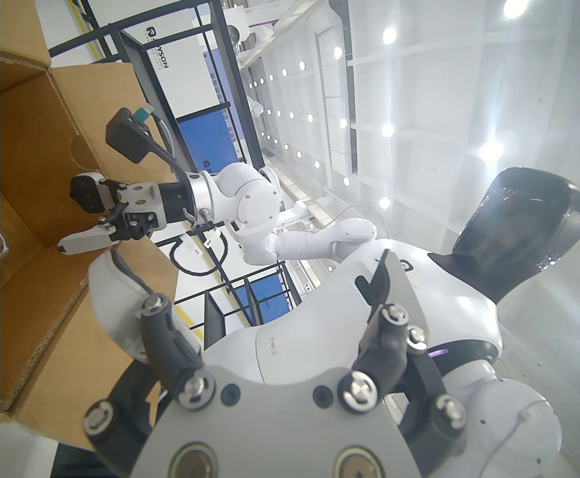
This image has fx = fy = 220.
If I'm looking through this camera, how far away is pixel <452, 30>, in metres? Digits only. 2.539
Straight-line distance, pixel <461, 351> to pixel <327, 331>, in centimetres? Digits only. 21.0
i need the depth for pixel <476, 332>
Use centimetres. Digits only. 31.7
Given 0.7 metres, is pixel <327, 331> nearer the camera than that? yes
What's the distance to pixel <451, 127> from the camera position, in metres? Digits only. 3.207
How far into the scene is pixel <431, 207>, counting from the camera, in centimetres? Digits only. 405.0
